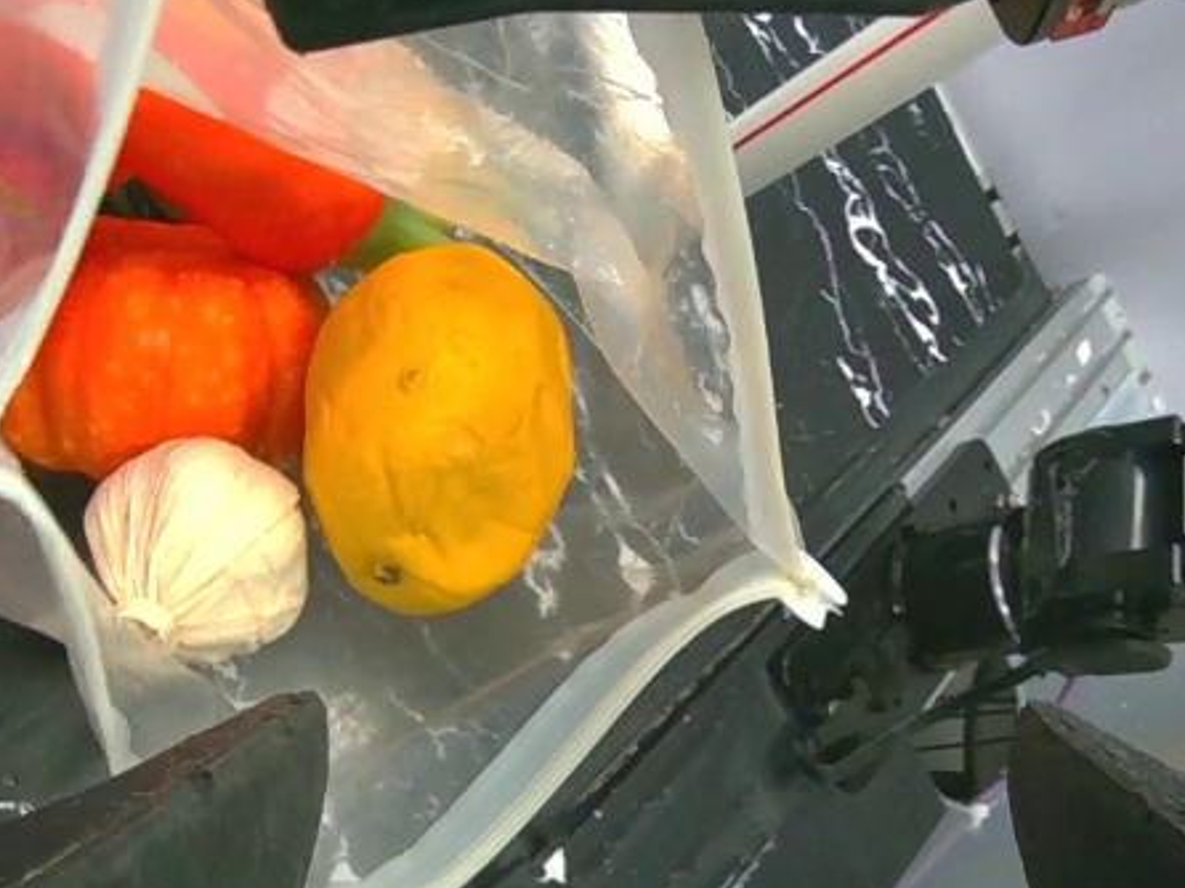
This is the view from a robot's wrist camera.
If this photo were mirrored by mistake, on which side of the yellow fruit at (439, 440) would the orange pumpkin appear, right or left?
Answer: right
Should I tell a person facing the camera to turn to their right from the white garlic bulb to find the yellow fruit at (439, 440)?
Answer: no
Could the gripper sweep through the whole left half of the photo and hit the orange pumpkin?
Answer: yes
